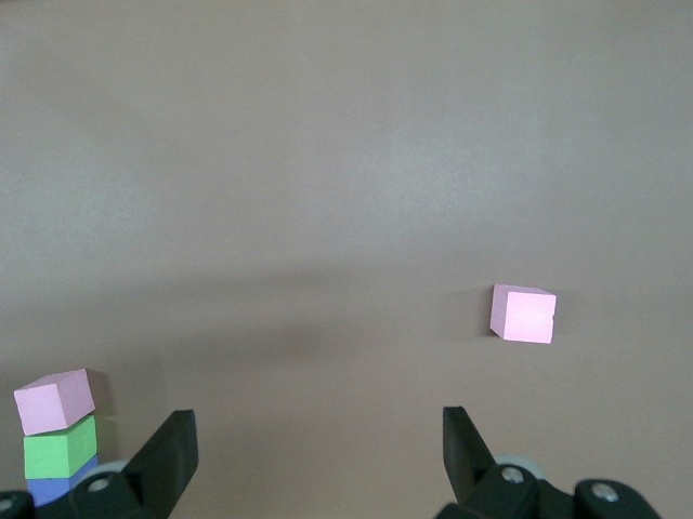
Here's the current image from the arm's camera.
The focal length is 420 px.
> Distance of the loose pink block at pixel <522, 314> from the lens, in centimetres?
52.2 centimeters
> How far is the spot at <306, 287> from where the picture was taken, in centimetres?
58.3 centimeters
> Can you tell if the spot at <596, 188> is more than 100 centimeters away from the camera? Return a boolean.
False
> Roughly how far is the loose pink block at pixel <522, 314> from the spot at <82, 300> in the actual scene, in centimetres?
60.3 centimeters
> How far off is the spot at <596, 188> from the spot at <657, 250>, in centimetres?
12.1 centimeters
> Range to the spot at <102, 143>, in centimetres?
57.1 centimeters
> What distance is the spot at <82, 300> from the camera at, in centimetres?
59.6 centimeters
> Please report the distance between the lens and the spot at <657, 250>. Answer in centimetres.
56.2 centimeters
